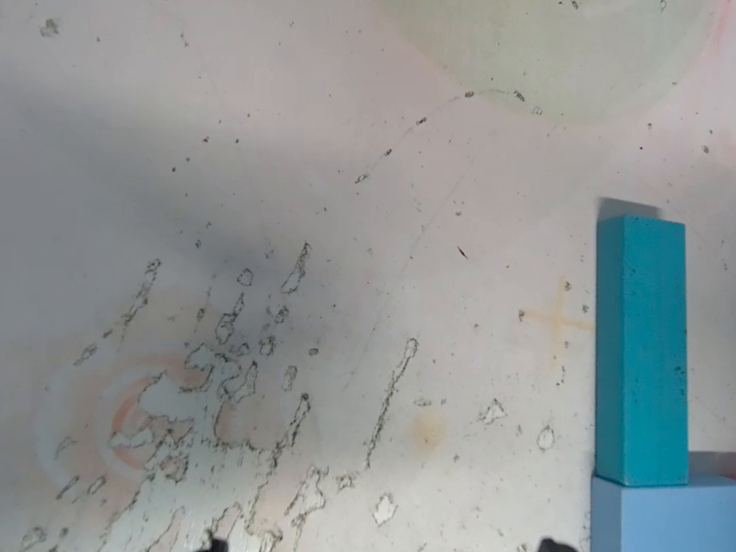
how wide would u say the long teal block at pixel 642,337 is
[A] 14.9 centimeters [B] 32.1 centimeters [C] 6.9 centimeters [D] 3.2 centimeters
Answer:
[D] 3.2 centimeters
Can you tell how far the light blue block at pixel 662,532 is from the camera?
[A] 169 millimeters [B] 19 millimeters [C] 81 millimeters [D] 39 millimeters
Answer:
[A] 169 millimeters
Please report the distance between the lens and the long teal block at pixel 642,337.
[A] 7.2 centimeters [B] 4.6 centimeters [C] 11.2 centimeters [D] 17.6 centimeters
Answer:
[D] 17.6 centimeters
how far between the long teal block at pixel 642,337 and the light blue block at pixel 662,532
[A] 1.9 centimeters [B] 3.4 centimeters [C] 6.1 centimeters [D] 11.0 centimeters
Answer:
[C] 6.1 centimeters
